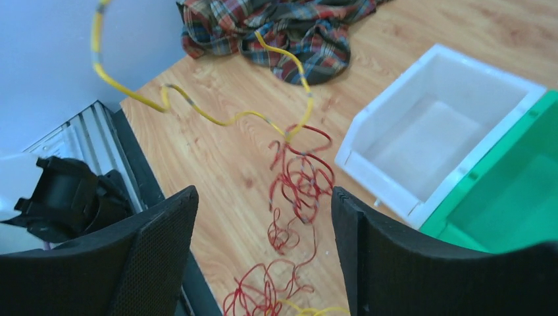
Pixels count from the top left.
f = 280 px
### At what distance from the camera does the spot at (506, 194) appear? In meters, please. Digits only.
0.307

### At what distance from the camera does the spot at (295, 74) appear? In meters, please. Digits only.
0.462

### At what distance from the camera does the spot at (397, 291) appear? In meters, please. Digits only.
0.070

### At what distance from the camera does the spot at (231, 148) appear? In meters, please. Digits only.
0.442

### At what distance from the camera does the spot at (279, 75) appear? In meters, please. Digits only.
0.482

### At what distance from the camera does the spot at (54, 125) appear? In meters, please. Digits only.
0.584

